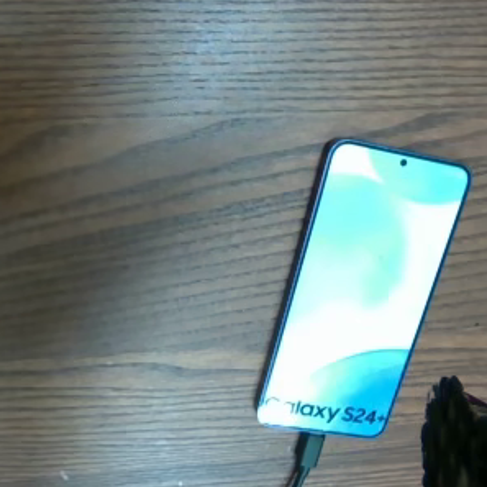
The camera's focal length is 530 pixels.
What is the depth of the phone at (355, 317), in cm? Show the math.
True span ≈ 15.8 cm
Edges: (324, 432), (402, 151)
Apparent span = √((402 − 324)² + (432 − 151)²) = 292 px
Distance = focal length × true span / apparent span = 530 × 15.8 / 292 = 28.7 cm
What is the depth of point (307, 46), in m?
0.25
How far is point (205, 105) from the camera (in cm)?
25.0
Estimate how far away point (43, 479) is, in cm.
29.6
